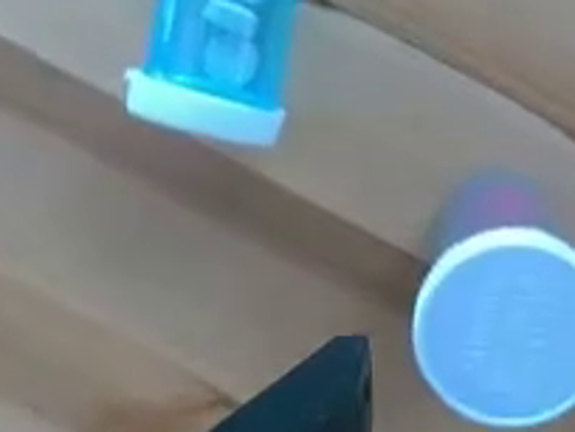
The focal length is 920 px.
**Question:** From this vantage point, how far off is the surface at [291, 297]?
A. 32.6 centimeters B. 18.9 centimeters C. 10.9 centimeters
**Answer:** B

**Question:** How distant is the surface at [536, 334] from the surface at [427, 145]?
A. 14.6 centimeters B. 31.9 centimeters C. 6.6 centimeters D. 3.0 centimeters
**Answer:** C

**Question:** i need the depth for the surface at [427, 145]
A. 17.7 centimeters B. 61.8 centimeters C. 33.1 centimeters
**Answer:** A

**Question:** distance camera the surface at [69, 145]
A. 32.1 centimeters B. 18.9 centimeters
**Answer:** B

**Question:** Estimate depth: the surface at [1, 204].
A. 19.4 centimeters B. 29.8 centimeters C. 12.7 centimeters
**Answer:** A

